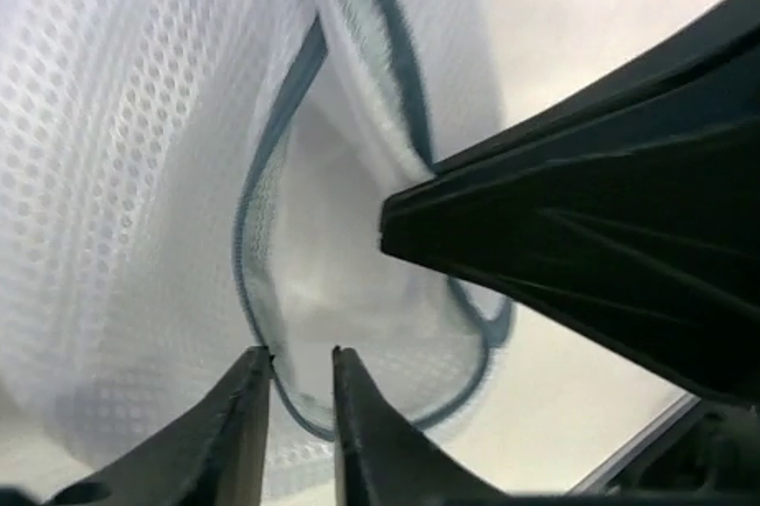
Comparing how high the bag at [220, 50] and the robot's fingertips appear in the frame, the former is higher.
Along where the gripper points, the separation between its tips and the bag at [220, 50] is 8.5 cm.
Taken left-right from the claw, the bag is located 2.7 cm left.
